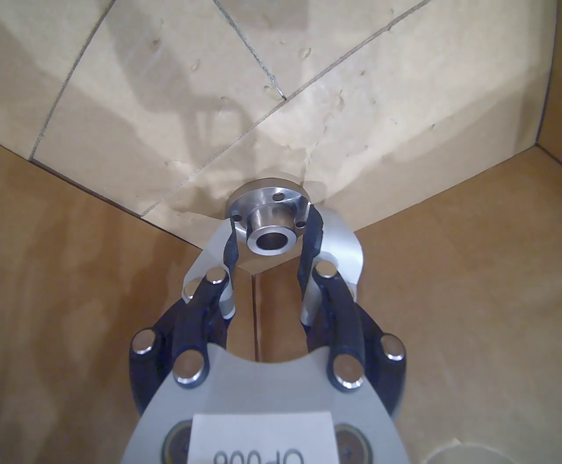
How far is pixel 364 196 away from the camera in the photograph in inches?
5.26

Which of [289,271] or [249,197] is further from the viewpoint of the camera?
[289,271]

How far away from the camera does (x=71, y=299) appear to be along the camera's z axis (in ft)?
0.295

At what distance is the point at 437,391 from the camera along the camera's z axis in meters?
0.093

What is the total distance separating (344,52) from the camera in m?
0.075

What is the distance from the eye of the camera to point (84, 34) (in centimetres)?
6.4

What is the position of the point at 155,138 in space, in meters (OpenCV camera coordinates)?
(-0.053, -0.041, 0.096)

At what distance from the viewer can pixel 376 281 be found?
135 mm

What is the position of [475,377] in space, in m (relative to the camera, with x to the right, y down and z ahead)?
(0.096, 0.069, 0.087)

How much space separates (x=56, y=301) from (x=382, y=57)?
0.549ft

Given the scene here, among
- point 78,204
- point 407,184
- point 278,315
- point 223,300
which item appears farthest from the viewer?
point 278,315

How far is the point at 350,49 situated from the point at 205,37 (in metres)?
0.053

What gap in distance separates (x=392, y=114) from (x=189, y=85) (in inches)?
3.58

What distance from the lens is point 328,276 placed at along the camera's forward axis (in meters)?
0.085

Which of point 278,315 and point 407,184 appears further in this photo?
point 278,315

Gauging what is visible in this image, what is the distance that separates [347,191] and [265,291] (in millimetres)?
113

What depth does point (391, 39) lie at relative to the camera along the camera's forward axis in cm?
7.2
